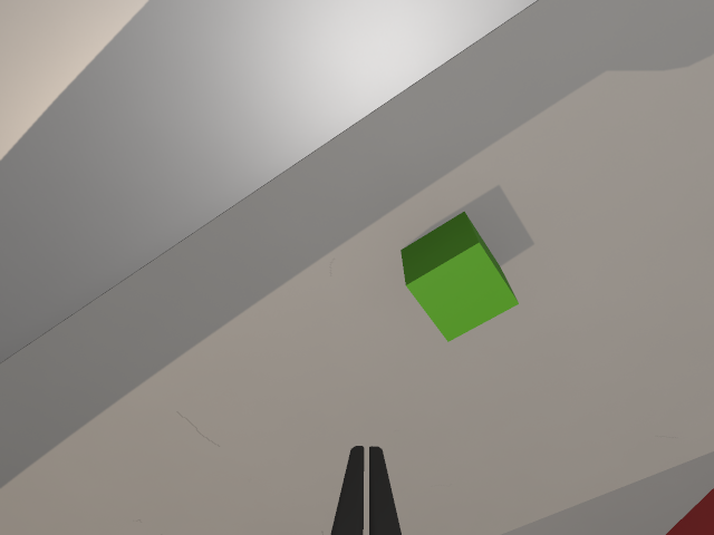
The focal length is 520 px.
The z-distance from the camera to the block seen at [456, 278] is 19.3cm.
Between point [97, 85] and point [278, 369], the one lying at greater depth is point [278, 369].
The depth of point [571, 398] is 25.8cm.
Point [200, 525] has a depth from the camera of 30.5cm.
